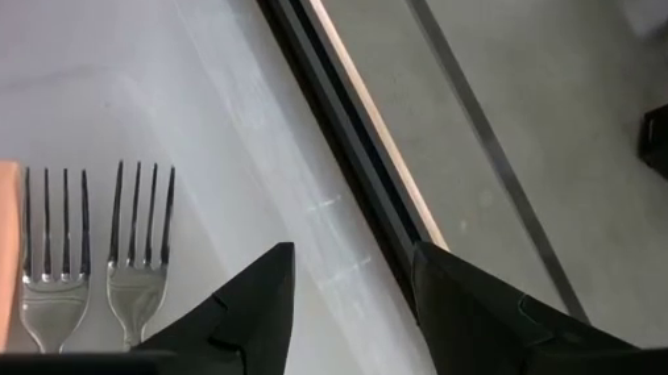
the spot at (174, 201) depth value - 0.2 m
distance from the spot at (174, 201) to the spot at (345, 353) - 0.1 m
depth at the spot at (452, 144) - 1.5 m
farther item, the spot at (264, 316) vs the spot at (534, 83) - the spot at (534, 83)
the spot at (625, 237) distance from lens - 1.7 m
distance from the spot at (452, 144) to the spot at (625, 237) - 0.9 m
